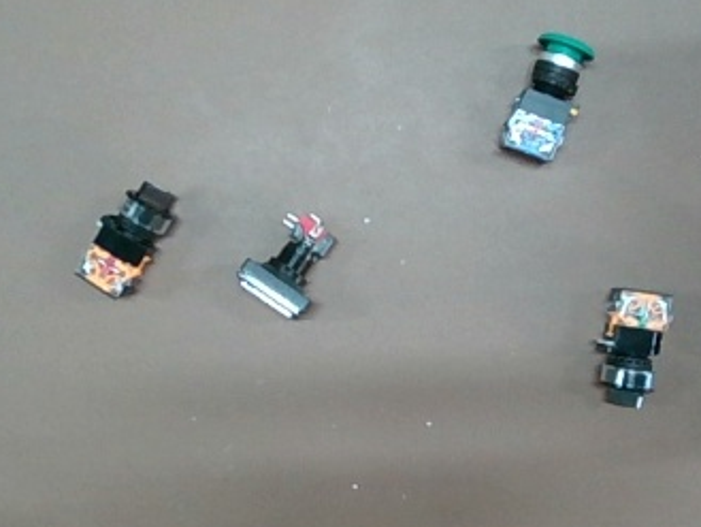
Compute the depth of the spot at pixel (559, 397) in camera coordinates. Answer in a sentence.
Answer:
The spot at pixel (559, 397) sits 56.1cm from the camera.
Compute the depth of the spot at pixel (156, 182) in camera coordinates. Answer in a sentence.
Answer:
The spot at pixel (156, 182) sits 56.8cm from the camera.
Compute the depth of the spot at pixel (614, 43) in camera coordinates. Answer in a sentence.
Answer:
The spot at pixel (614, 43) sits 55.5cm from the camera.
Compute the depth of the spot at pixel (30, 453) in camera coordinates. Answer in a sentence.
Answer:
The spot at pixel (30, 453) sits 57.6cm from the camera.
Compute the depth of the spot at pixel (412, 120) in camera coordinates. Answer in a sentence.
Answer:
The spot at pixel (412, 120) sits 56.1cm from the camera.
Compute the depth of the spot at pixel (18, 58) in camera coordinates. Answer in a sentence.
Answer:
The spot at pixel (18, 58) sits 57.0cm from the camera.
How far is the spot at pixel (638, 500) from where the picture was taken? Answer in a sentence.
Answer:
The distance between the camera and the spot at pixel (638, 500) comes out to 56.1cm.
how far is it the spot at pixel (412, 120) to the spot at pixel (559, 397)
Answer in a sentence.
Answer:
The actual distance between the spot at pixel (412, 120) and the spot at pixel (559, 397) is close to 21.4cm.
